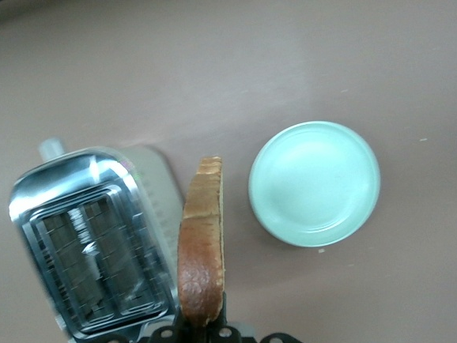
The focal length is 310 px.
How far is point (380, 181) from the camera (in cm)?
49.7
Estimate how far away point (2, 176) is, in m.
0.529
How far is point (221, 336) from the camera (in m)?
0.116
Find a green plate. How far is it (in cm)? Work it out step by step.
Pixel: (313, 190)
Opposite edges: (249, 183), (379, 183)
Size in pixels = 379 - 249 = 130 px
True size ≈ 20.4 cm
Distance = focal length × true size / size in pixels = 310 × 20.4 / 130 = 48.6 cm
